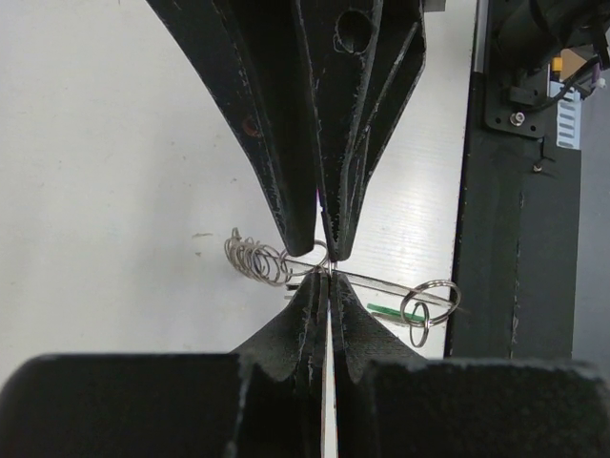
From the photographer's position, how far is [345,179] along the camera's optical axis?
0.404 ft

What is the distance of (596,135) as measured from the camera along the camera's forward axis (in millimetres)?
424

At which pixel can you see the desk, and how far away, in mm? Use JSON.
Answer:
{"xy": [68, 191], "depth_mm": 361}

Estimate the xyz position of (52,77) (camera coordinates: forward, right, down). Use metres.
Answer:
(0.373, -0.218, -0.131)

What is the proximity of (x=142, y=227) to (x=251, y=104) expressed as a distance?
11.11 inches

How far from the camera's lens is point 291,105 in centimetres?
11.5

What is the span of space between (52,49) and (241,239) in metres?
0.234

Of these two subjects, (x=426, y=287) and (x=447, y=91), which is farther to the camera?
(x=447, y=91)

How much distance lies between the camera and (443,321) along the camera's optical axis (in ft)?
1.233

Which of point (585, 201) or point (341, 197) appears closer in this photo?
point (341, 197)

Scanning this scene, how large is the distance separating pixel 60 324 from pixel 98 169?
0.432 ft

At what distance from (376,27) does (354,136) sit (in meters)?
0.029

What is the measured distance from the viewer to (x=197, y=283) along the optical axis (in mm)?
361

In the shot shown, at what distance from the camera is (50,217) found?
357 mm

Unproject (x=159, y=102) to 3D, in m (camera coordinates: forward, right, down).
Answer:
(0.379, -0.129, -0.113)

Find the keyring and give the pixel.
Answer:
[254,258]

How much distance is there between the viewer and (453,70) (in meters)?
0.414

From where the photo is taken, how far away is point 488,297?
38.6 cm

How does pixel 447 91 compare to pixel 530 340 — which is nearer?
pixel 530 340

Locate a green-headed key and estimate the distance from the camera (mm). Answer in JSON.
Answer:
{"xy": [389, 311], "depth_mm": 374}
